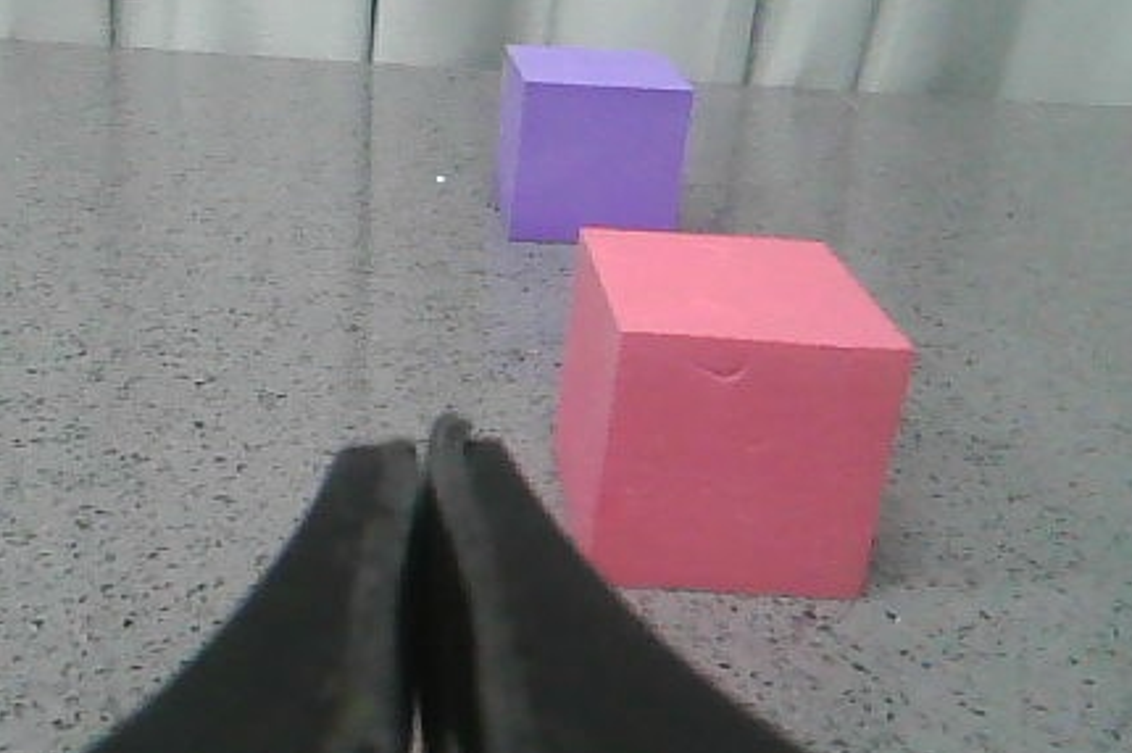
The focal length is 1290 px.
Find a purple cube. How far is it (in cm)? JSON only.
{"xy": [593, 122], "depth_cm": 45.9}
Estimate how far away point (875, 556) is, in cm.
29.9
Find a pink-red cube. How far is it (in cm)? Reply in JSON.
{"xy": [735, 372], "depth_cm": 26.4}
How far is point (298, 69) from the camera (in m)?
0.684
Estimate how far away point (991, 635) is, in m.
0.276
